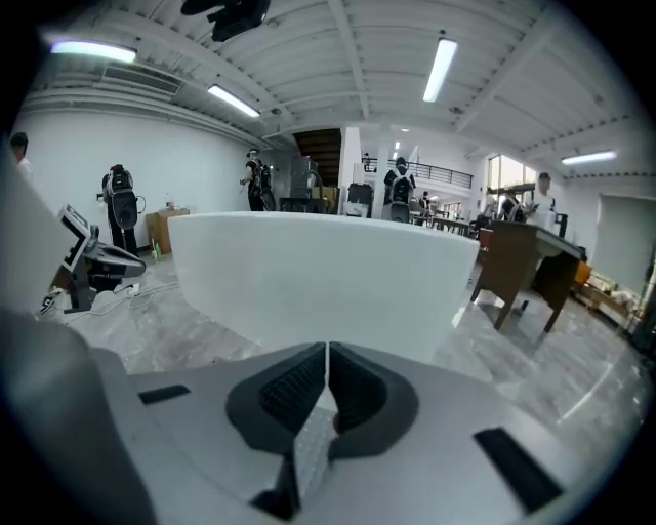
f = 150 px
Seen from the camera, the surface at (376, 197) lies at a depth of 2.92 m.
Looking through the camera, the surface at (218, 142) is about 2.57 m away.
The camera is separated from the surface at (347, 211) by 2.74 m.
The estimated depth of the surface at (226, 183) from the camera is 3.15 m.
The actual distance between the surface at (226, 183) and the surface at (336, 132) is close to 2.95 m.
